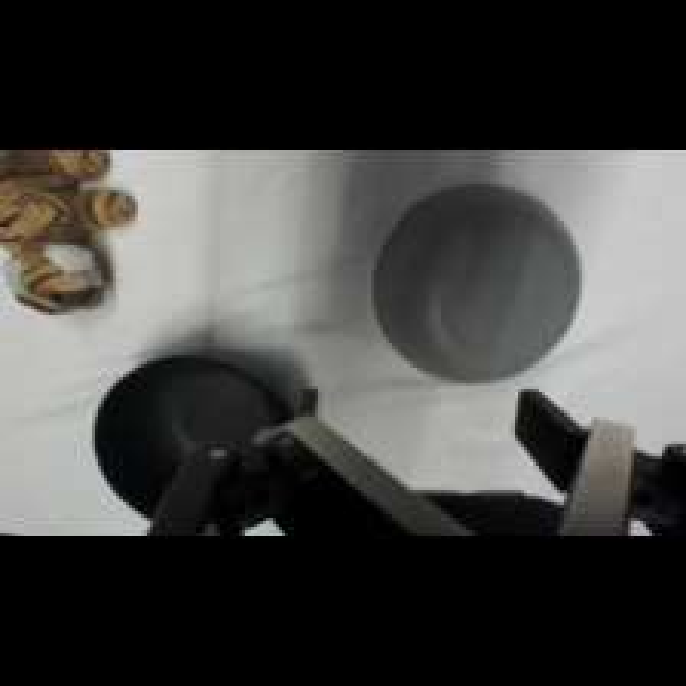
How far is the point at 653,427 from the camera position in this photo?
1.233ft

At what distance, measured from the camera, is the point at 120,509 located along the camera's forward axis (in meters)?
0.393

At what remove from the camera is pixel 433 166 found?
0.978 ft

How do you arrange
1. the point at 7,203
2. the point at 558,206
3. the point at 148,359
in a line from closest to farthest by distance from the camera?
1. the point at 7,203
2. the point at 558,206
3. the point at 148,359

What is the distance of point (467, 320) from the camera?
0.277 metres

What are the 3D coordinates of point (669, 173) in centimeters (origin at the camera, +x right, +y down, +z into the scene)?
(26.6, -14.4, 30.3)

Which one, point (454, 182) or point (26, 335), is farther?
point (26, 335)

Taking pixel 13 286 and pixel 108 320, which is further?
pixel 108 320

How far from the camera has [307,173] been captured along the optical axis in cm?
29.8

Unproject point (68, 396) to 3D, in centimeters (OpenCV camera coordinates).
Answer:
(-26.2, 4.7, 35.3)

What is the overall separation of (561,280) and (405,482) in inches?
9.64

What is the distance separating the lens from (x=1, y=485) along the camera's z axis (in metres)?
0.381

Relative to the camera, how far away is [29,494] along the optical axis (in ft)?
1.265

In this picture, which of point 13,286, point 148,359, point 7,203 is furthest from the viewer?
point 148,359

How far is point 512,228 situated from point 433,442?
217 millimetres

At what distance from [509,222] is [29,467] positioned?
0.497m

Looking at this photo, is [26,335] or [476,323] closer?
[476,323]

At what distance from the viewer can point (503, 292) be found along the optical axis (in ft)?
0.885

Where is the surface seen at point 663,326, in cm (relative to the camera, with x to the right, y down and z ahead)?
(29.6, -2.0, 34.4)

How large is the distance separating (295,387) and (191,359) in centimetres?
9.8

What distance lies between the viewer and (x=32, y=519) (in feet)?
1.296

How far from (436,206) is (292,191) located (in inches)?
4.57

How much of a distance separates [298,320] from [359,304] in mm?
57
